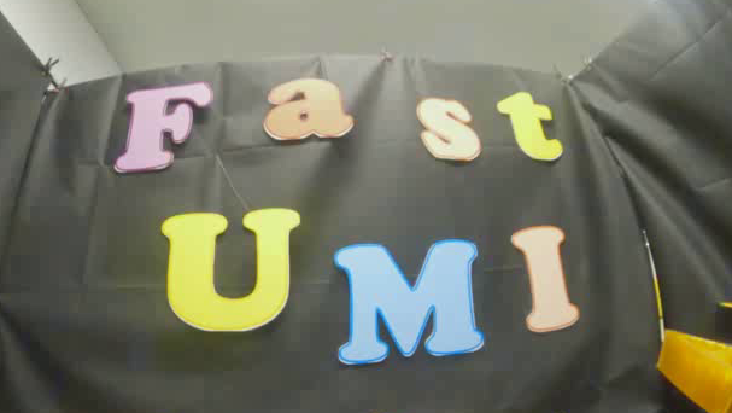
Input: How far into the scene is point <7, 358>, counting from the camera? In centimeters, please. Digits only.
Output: 59.0
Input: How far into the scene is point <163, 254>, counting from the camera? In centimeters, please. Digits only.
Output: 86.1
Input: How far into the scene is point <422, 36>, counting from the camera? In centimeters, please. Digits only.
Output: 242.1
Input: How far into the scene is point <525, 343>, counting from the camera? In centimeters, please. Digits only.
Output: 88.9
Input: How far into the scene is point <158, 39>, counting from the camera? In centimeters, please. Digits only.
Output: 226.7
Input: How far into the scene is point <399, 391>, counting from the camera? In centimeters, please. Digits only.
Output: 80.0
